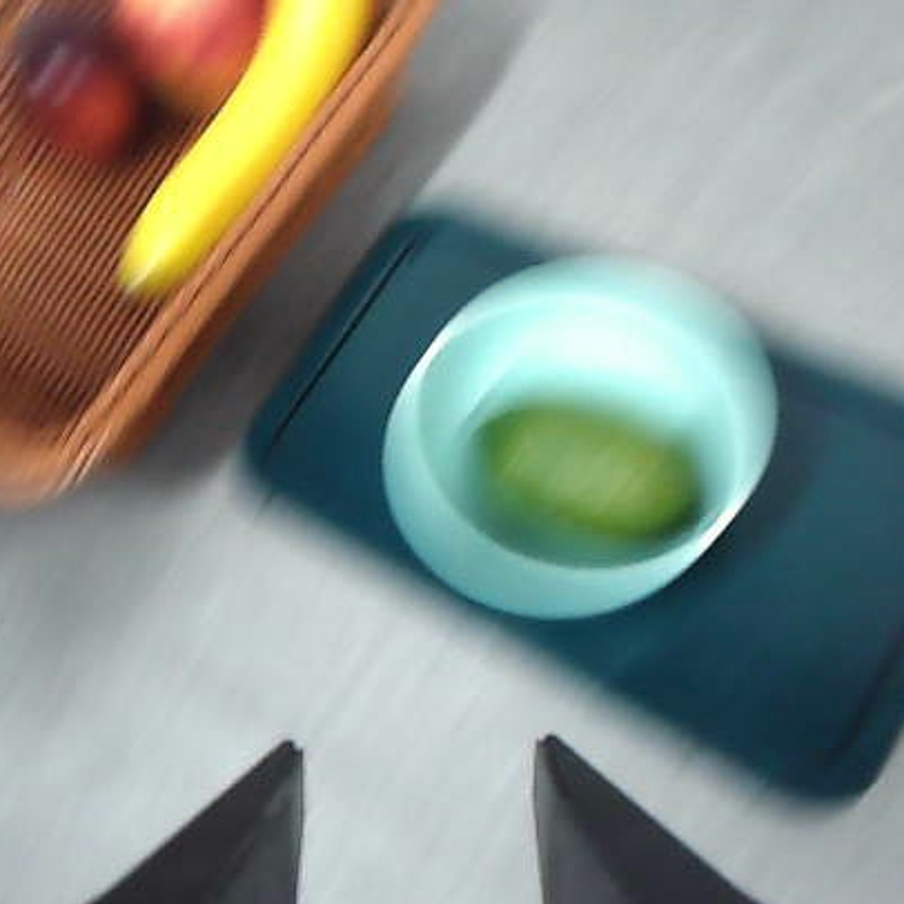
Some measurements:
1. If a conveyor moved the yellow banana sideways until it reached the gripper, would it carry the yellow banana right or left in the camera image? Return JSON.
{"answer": "right"}
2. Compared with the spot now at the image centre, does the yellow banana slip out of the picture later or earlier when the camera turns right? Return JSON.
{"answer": "earlier"}
